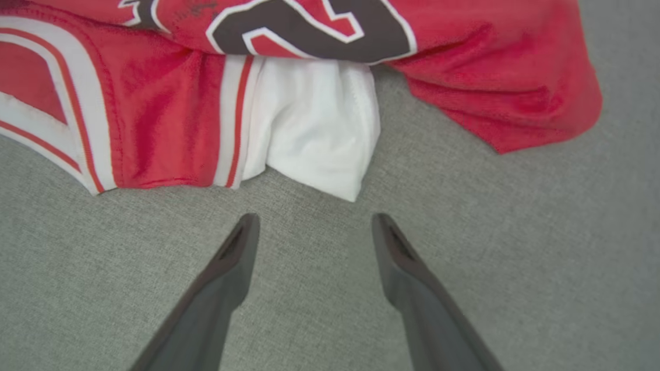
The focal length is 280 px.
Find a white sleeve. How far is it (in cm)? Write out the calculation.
Pixel: (315, 128)
Edges: (251, 115), (377, 136)
Apparent size = sqrt((377 - 251)^2 + (136 - 115)^2) = 128 px
Real size ≈ 6.2 cm
Distance = focal length * real size / apparent size = 280 * 6.2 / 128 = 13.6 cm
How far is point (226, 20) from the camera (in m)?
0.119
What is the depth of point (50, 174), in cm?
14.9
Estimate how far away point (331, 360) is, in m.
0.163
